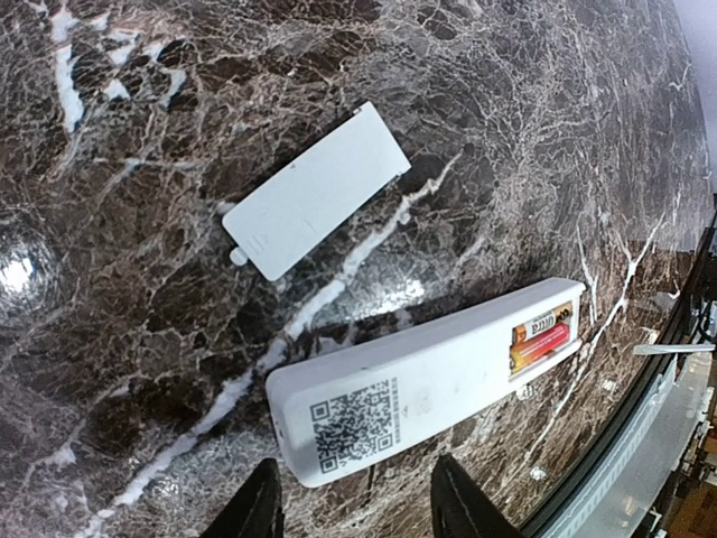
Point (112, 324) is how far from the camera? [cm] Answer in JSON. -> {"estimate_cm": 9.2}
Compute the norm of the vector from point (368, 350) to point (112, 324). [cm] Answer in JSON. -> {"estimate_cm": 7.7}
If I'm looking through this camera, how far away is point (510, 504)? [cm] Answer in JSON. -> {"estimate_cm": 19.7}
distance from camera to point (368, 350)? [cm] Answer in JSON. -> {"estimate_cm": 11.9}
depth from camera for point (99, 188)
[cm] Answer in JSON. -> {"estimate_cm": 8.6}
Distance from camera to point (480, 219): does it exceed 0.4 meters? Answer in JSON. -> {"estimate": false}
